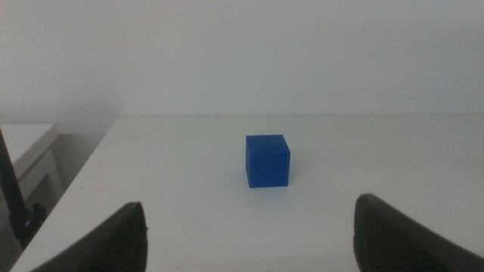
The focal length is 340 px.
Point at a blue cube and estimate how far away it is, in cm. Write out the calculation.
Pixel: (267, 161)
Endpoints: (268, 135), (268, 187)
Apparent size = 187 - 135 = 52 px
Physical size: about 6.7 cm
Distance from the camera = focal length * physical size / apparent size = 340 * 6.7 / 52 = 43.8 cm
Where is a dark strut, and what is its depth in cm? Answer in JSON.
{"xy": [17, 193], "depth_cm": 46.3}
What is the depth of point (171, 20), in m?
0.573
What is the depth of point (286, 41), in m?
0.591
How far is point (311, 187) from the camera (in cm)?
44.0
